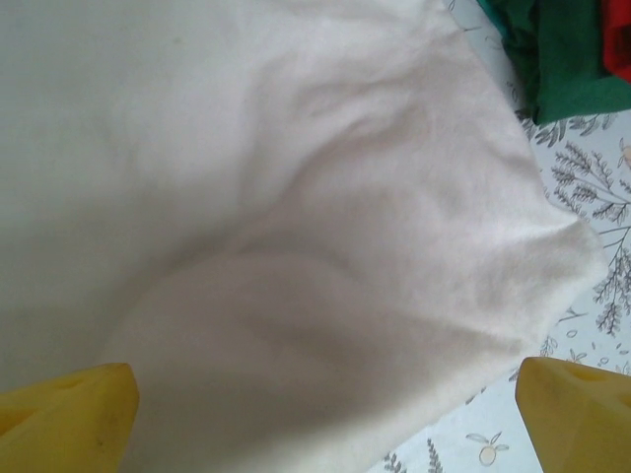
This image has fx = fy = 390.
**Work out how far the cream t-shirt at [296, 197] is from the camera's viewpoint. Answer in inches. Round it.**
7in.

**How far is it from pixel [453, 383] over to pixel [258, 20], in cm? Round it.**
18cm.

